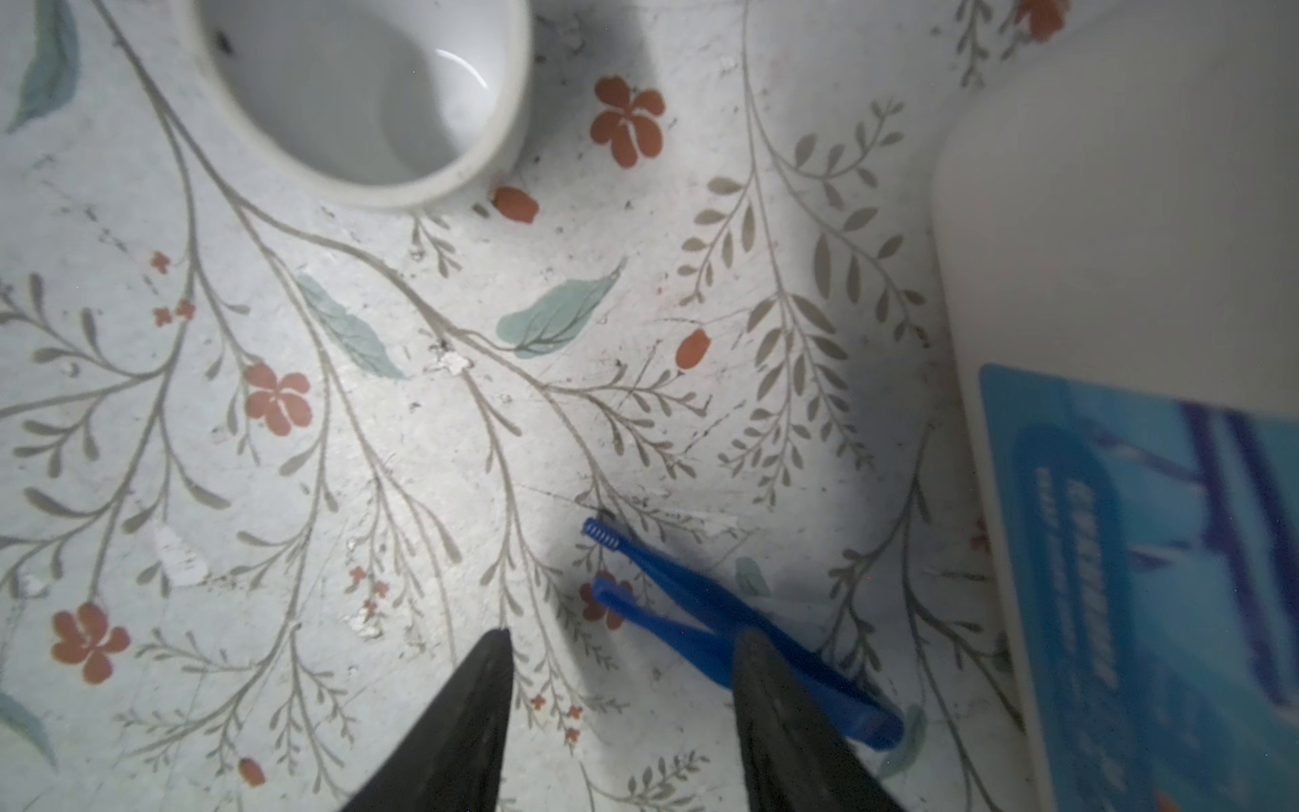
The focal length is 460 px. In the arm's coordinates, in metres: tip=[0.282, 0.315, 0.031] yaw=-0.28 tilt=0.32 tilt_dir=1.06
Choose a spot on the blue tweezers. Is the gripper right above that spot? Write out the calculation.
Blue tweezers: pixel (720, 605)
Going straight down, the gripper lands at: (614, 596)
Gap right in the picture: about 0.027 m
Gap up in the picture: about -0.003 m
Picture right, in the arm's axes = (cos(yaw), sin(yaw)) = (cos(-0.28), sin(-0.28)) = (0.961, -0.276)
Picture up, in the arm's axes = (-sin(yaw), cos(yaw)) = (0.276, 0.961)
Move = gap right * picture right + gap up * picture up = 0.027 * (0.961, -0.276) + (-0.003) * (0.276, 0.961) = (0.025, -0.010) m
New position = tip + move = (0.282, 0.315) + (0.025, -0.010) = (0.307, 0.305) m
Distance to move = sqrt(0.025^2 + (-0.010)^2) = 0.027 m
Lined up (within 0.02 m)? 0.027 >= 0.02, so no
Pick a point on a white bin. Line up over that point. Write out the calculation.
White bin: pixel (1125, 212)
Going straight down, the gripper lands at: (614, 596)
Gap right in the picture: about 0.065 m
Gap up in the picture: about 0.078 m
Picture right, in the arm's axes = (cos(yaw), sin(yaw)) = (cos(-0.28), sin(-0.28)) = (0.961, -0.276)
Picture up, in the arm's axes = (-sin(yaw), cos(yaw)) = (0.276, 0.961)
Move = gap right * picture right + gap up * picture up = 0.065 * (0.961, -0.276) + 0.078 * (0.276, 0.961) = (0.084, 0.057) m
New position = tip + move = (0.282, 0.315) + (0.084, 0.057) = (0.366, 0.372) m
Distance to move = sqrt(0.084^2 + 0.057^2) = 0.102 m
Lined up before moving (within 0.02 m)? 0.102 >= 0.02, so no
